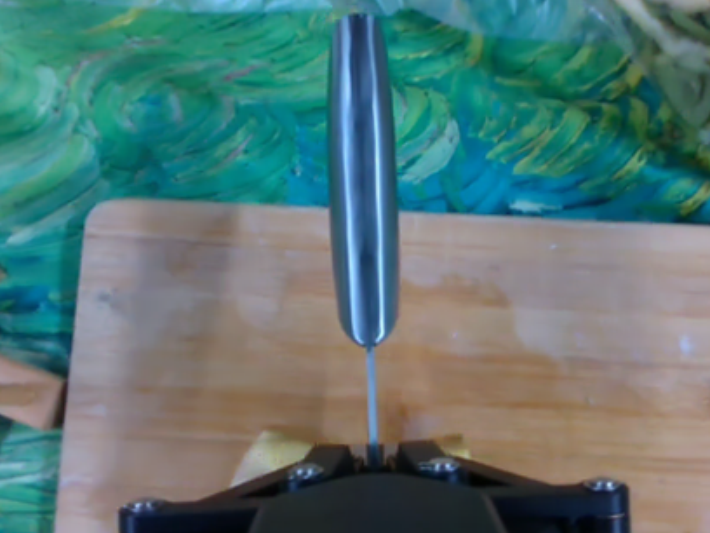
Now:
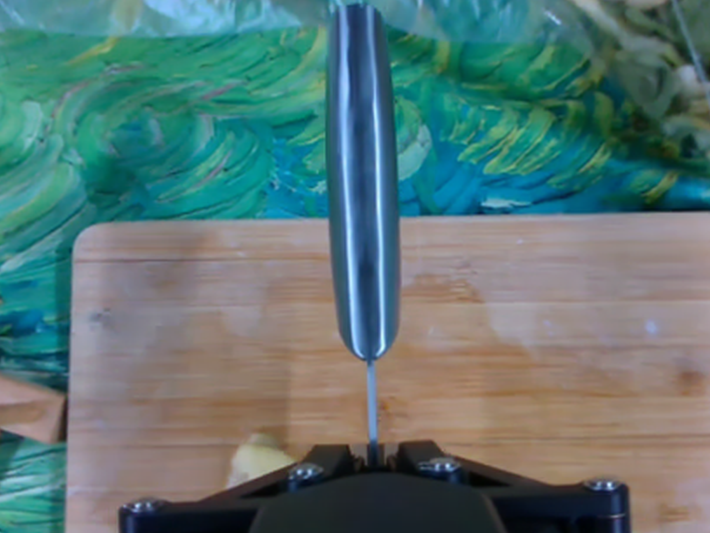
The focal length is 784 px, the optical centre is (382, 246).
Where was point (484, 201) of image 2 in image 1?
[513, 203]
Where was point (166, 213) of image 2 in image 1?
[182, 193]
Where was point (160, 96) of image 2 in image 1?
[182, 73]
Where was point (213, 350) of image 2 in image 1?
[222, 341]
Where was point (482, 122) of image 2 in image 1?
[514, 120]
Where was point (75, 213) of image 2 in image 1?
[88, 188]
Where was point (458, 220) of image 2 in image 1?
[486, 220]
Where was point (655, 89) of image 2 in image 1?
[697, 95]
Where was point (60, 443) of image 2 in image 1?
[54, 429]
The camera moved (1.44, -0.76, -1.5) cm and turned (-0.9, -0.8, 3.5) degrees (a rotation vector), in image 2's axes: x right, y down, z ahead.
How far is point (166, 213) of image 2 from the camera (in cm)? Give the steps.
In image 1: (182, 193)
Lens distortion: small
Corrected for the turn = (182, 193) rotated by (0.9, 0.8, -3.5) degrees = (190, 193)
Parallax in x = 190 − 166 = 24 px
Pixels from centre = 190 − 382 = -192 px
Depth = (focal length × move right − pixels from centre × move ahead) / parallax = (784 × 1.44 − (-192) × (-1.5)) / 24 = (1128.96 − 288) / 24 = 840.96 / 24 = 35.0 cm
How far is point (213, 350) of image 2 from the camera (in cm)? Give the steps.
In image 1: (222, 341)
Lens distortion: small
Corrected for the turn = (222, 341) rotated by (0.9, 0.8, -3.5) degrees = (239, 338)
Parallax in x = 239 − 213 = 26 px
Pixels from centre = 239 − 382 = -143 px
Depth = (focal length × move right − pixels from centre × move ahead) / parallax = (784 × 1.44 − (-143) × (-1.5)) / 26 = (1128.96 − 214.5) / 26 = 914.46 / 26 = 35.2 cm
